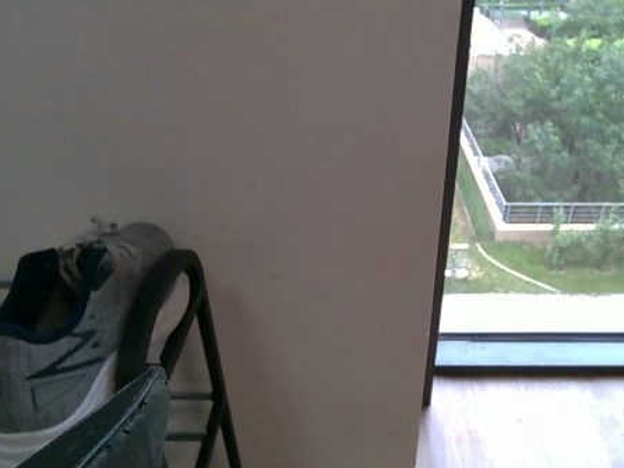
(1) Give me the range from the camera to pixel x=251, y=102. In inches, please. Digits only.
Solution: 20.0
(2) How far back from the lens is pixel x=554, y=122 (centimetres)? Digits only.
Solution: 90.2
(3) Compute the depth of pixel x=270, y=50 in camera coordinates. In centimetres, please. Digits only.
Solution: 48.3
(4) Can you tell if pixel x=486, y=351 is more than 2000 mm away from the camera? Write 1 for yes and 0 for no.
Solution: 0
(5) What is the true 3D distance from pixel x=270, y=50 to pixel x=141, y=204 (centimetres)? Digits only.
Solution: 19.9
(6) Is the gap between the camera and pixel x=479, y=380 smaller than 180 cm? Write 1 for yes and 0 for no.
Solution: 1
